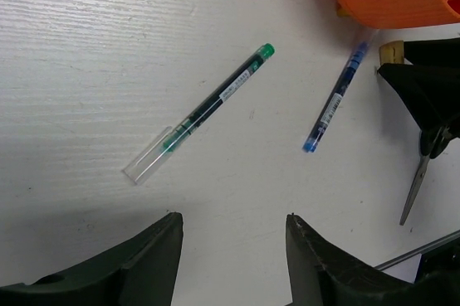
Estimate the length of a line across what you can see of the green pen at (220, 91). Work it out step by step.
True span: about 14.1 cm
Opposite edges: (130, 178), (270, 44)
Span in pixels = sqrt((270 - 130)^2 + (178 - 44)^2) = 194 px
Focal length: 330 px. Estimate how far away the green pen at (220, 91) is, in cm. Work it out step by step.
Distance = focal length * true span / span in pixels = 330 * 14.1 / 194 = 24.0 cm
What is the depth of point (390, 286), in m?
0.068
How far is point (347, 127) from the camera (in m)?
0.325
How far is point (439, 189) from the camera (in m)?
0.471
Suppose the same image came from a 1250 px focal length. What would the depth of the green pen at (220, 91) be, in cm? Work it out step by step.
Distance = focal length * true span / span in pixels = 1250 * 14.1 / 194 = 90.9 cm
